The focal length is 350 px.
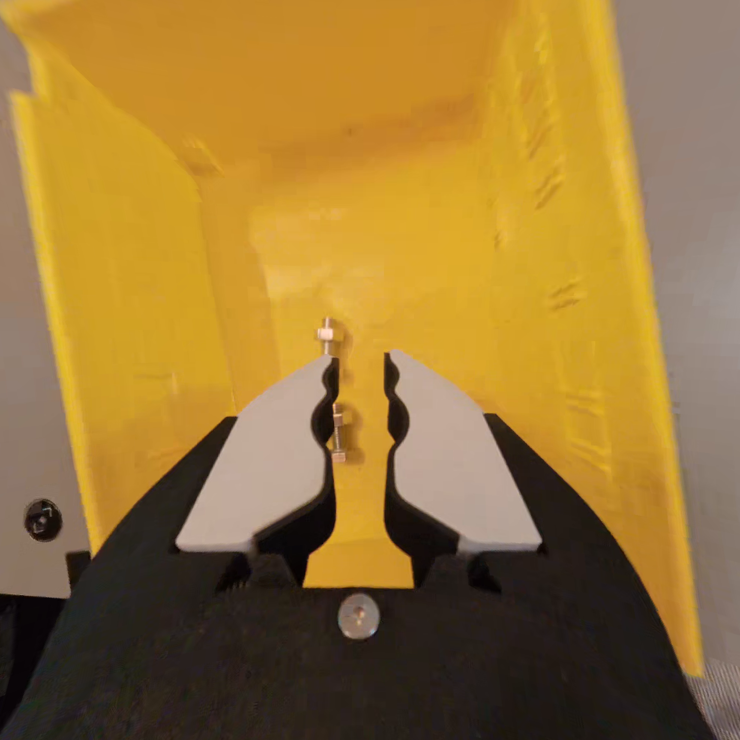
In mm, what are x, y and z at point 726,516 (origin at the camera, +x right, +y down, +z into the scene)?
(209, 87, 203)

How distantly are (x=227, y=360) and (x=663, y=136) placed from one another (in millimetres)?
296

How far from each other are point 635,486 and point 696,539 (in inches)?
5.59

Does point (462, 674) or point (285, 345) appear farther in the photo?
point (285, 345)

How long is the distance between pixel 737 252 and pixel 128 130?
342 mm

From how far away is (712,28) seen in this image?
0.204 m

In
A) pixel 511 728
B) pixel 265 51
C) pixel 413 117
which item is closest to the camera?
pixel 511 728

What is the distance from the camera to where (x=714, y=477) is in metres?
0.204

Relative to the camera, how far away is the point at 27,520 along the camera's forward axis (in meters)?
0.262

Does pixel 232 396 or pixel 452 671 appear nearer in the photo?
pixel 452 671

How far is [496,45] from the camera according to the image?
176 millimetres

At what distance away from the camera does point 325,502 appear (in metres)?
0.071

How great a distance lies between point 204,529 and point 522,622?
0.183 ft

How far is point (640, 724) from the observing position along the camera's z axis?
3.9 cm

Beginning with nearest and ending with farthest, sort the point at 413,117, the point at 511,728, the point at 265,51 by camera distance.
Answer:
the point at 511,728
the point at 265,51
the point at 413,117

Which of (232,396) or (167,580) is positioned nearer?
(167,580)

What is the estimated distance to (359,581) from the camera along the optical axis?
22.1cm

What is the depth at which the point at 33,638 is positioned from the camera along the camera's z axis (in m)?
0.457

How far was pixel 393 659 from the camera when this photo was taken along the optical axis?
4.4cm

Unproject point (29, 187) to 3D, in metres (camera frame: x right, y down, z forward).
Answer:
(-0.133, -0.071, 0.135)

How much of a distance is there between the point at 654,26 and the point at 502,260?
0.159 metres

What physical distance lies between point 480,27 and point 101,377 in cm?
23.6

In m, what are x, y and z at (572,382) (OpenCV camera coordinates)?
(0.087, 0.006, 0.151)
